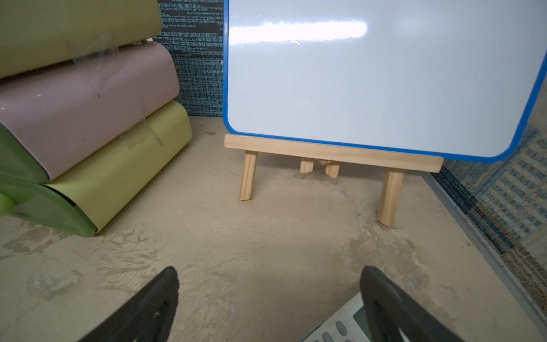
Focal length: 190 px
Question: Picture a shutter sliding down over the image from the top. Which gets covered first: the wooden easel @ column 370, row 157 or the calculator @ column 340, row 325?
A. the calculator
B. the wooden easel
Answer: B. the wooden easel

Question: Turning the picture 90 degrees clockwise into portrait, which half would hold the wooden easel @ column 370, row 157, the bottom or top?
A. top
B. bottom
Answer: B. bottom

